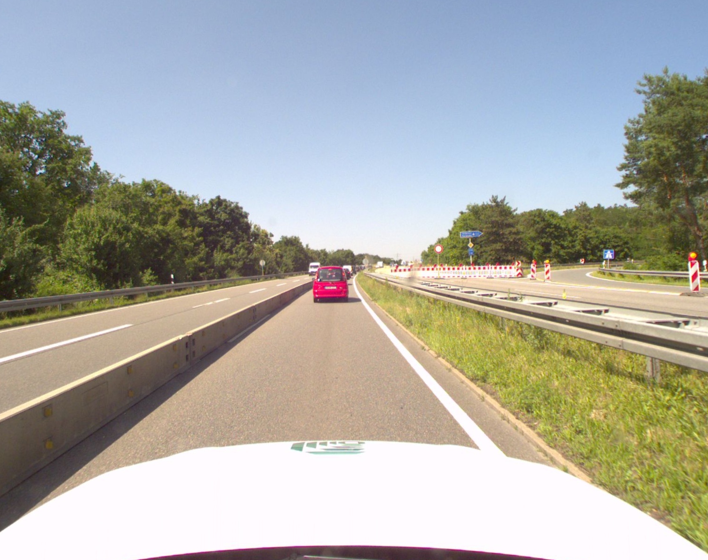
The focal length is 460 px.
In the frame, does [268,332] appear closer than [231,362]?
No

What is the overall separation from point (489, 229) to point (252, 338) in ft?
223

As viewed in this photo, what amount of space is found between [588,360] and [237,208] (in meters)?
66.1

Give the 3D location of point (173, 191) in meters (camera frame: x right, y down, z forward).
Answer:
(-24.45, -11.70, 59.19)

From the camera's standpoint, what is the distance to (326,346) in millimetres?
8945

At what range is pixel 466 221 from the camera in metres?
78.0

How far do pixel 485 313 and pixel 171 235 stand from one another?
120ft

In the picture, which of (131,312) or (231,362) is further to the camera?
(131,312)

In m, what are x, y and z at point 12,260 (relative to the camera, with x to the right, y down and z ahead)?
(-13.99, -0.80, 17.59)

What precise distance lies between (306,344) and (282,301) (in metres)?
10.6

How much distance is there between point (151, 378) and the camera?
18.6 ft

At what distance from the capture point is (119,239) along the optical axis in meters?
26.8

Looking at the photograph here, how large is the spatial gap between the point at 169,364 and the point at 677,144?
116 ft

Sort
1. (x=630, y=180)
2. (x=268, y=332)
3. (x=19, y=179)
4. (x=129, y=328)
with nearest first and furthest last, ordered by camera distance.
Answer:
(x=268, y=332)
(x=129, y=328)
(x=19, y=179)
(x=630, y=180)

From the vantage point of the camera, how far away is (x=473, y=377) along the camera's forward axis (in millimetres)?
6056

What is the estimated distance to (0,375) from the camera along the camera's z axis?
6.68 metres

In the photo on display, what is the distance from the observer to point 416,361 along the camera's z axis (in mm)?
7577

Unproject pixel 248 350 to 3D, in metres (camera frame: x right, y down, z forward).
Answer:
(-2.06, 1.33, 8.65)

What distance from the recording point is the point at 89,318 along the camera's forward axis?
15200 millimetres

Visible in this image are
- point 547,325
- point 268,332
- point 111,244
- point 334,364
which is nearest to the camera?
point 547,325

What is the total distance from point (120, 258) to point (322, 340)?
22.2 metres

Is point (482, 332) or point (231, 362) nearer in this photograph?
point (231, 362)

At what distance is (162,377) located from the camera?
19.9ft
